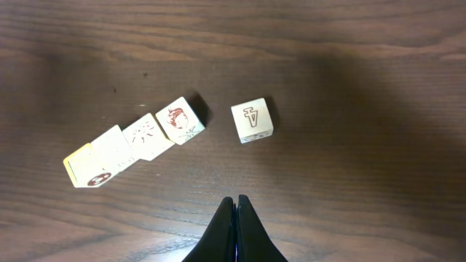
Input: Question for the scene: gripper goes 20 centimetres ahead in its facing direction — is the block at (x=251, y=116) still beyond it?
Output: no
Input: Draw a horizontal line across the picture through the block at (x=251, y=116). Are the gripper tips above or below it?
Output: below
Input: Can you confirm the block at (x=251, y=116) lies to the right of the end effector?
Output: yes
